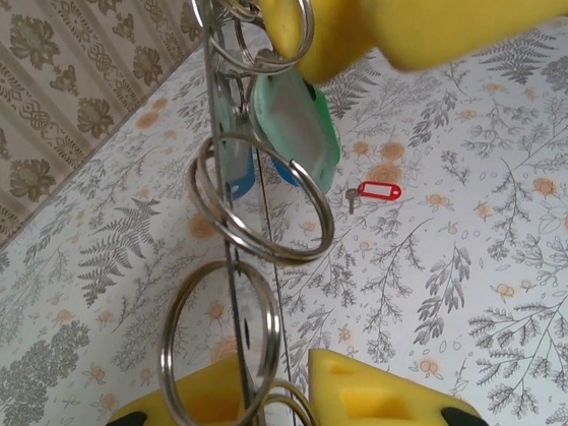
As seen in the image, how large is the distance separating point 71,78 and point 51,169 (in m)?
0.144

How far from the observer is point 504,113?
1.550ft

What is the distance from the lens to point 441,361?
1.075 ft

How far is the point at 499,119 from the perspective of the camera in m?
0.469

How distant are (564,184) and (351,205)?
21.6 centimetres

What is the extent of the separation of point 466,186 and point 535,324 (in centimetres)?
15.8

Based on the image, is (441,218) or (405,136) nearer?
(441,218)

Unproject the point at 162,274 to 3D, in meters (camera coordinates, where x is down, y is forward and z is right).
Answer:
(0.071, 0.456, -0.141)

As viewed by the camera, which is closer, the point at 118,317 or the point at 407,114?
the point at 118,317

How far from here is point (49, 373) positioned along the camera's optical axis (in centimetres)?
41.4

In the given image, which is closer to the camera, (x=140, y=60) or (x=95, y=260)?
(x=95, y=260)

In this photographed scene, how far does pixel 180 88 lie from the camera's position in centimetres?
68.5

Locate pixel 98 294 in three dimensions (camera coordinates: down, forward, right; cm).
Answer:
(9.6, 46.2, -21.8)

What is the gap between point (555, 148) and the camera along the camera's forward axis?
425mm

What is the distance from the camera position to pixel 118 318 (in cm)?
43.4

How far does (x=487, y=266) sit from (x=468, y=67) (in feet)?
1.007

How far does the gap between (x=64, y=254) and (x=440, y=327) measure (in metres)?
0.460

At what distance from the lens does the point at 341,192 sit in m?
0.462

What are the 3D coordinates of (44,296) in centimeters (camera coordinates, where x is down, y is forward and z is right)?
(10.2, 48.0, -29.4)

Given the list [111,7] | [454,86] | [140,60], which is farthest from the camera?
[140,60]

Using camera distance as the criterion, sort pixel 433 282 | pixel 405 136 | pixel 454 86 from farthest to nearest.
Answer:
pixel 454 86 > pixel 405 136 > pixel 433 282

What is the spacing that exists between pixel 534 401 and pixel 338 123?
375mm

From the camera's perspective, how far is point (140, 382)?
38.2cm
